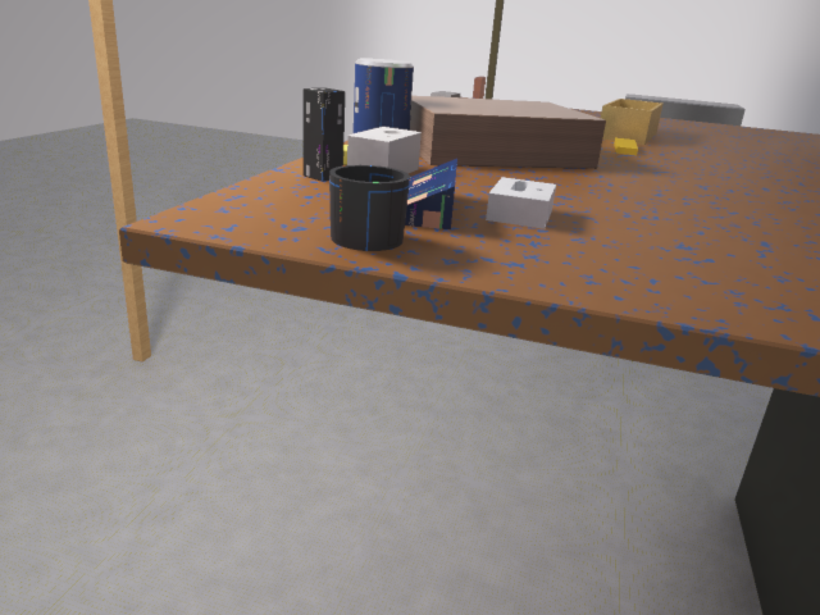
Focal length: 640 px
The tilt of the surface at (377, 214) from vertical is 2°.
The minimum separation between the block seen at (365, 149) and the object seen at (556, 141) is 3 cm.
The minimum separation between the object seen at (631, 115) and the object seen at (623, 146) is 3 cm.
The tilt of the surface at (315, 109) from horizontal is 90°.
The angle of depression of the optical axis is 24°.
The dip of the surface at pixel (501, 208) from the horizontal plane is 90°.
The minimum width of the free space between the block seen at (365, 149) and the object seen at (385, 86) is 5 cm.
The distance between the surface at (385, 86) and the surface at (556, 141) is 22 cm.
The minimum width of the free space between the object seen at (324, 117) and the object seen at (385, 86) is 13 cm.
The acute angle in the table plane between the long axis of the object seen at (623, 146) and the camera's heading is 13°.
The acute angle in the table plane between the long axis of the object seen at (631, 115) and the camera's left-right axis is 64°.
